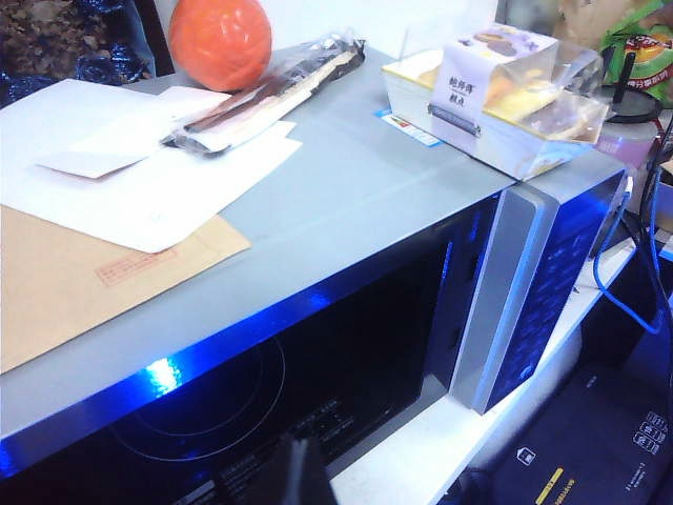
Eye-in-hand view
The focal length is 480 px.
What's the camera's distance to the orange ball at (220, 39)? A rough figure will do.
33 cm

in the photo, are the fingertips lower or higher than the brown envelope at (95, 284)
lower

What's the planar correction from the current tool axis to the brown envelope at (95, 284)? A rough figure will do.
11 cm to the left, then 4 cm down

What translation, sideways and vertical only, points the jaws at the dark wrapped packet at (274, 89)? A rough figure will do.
5 cm to the left, then 1 cm up

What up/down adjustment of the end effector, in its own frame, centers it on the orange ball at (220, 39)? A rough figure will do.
5 cm up

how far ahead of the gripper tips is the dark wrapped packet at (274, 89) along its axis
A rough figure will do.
31 cm

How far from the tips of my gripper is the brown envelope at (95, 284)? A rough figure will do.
16 cm

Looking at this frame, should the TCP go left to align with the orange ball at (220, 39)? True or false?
true

